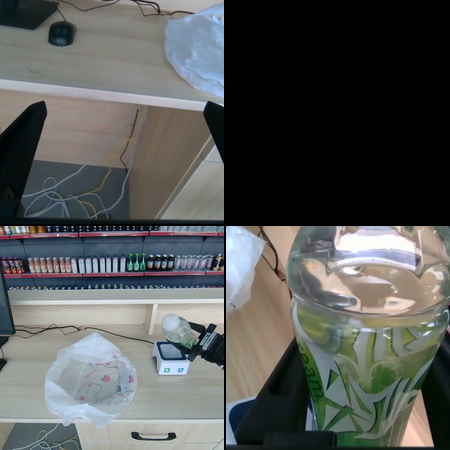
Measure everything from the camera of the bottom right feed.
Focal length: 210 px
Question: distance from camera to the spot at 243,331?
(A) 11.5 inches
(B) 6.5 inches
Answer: (A) 11.5 inches

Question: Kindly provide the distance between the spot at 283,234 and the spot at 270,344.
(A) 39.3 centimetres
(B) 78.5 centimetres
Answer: (A) 39.3 centimetres

